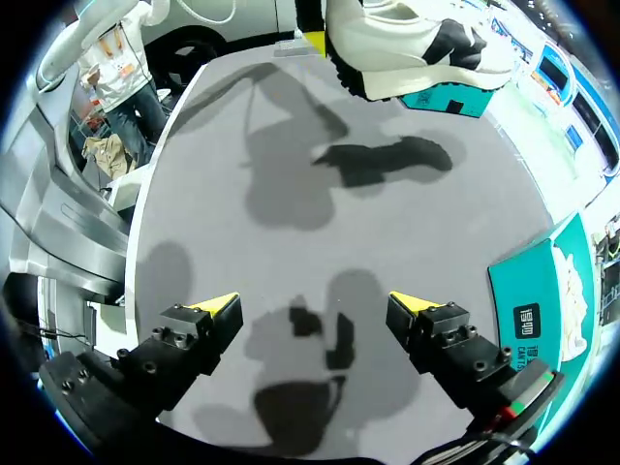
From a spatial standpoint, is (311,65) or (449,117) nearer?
(449,117)

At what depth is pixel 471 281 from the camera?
24.4 cm

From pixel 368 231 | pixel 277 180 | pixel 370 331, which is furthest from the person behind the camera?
pixel 277 180

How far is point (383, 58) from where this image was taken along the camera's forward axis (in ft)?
0.450

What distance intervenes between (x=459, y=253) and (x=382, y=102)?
38.1 centimetres

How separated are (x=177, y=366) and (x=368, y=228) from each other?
0.902 ft

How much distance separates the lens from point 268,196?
1.025 feet

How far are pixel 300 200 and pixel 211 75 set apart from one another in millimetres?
678

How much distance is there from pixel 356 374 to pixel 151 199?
1.553 ft

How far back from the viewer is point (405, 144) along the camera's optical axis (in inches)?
14.00

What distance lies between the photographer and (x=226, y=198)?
0.314 meters

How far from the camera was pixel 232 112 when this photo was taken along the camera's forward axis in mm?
415

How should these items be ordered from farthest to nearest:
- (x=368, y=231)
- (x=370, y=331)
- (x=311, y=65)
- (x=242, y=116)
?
(x=311, y=65), (x=242, y=116), (x=368, y=231), (x=370, y=331)

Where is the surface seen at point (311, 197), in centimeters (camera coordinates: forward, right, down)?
(30.9, -0.4, -3.9)

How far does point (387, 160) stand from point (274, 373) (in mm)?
376

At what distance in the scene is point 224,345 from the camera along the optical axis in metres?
0.079

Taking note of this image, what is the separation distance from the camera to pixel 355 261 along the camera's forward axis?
268 mm

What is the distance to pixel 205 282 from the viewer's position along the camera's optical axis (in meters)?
0.258

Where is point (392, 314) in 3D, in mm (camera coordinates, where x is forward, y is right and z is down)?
(97, 42, 49)

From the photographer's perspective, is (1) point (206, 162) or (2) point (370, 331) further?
(1) point (206, 162)

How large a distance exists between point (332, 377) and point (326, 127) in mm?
420

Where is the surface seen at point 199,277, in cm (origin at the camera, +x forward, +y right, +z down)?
(26.1, -16.9, 8.0)
